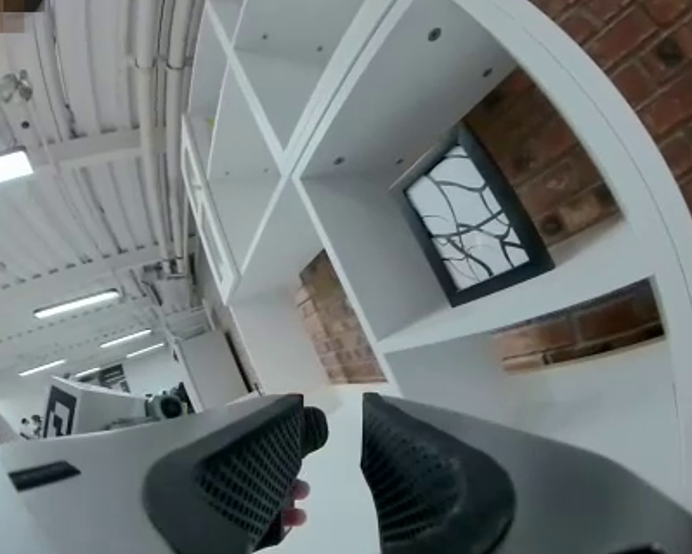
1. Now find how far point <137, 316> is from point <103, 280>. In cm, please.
113.5
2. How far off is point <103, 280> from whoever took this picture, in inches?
105.5
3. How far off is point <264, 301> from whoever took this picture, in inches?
37.2
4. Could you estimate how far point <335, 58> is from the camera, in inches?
8.4
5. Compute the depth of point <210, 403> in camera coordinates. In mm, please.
2187
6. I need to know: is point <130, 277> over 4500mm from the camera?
no
